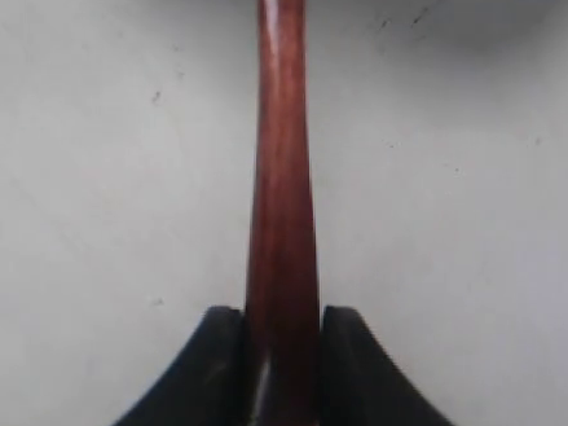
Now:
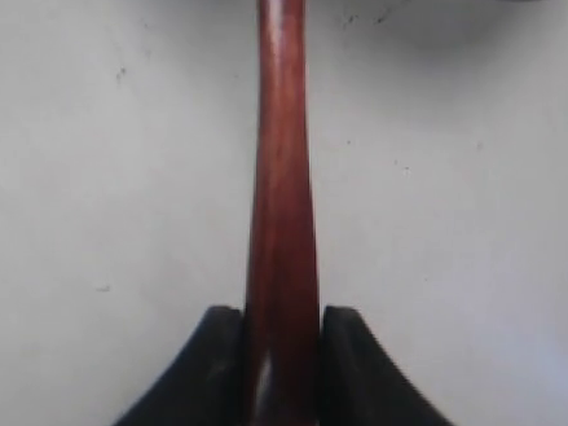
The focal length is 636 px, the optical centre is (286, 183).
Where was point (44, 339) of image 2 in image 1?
[103, 351]
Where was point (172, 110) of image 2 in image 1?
[208, 128]
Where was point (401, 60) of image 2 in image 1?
[443, 59]
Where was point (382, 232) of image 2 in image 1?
[437, 235]
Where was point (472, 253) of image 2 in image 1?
[541, 252]
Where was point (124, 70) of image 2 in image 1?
[158, 93]
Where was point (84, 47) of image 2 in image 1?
[117, 74]
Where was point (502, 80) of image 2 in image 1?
[560, 71]
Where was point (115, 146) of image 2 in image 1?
[155, 166]
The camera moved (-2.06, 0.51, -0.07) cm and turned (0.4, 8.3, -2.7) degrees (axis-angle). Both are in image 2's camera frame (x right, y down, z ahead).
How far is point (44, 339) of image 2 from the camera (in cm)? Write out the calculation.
Match in image 1: (103, 351)
Lens distortion: small
Corrected for the turn = (103, 351) rotated by (-0.4, -8.3, 2.7) degrees = (-11, 354)
Parallax in x = -11 − 44 = -55 px
Pixels from centre = -11 − 286 = -297 px
Depth = (focal length × move right − pixels from centre × move ahead) ÷ parallax = (636 × (-2.06) − (-297) × (-0.07)) ÷ (-55) = (-1310.16 − 20.79) ÷ (-55) = -1330.95 ÷ (-55) = 24.2 cm
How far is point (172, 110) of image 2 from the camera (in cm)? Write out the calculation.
Match in image 1: (208, 128)
Lens distortion: small
Corrected for the turn = (208, 128) rotated by (-0.4, -8.3, 2.7) degrees = (115, 125)
Parallax in x = 115 − 172 = -57 px
Pixels from centre = 115 − 286 = -171 px
Depth = (focal length × move right − pixels from centre × move ahead) ÷ parallax = (636 × (-2.06) − (-171) × (-0.07)) ÷ (-57) = (-1310.16 − 11.97) ÷ (-57) = -1322.13 ÷ (-57) = 23.2 cm
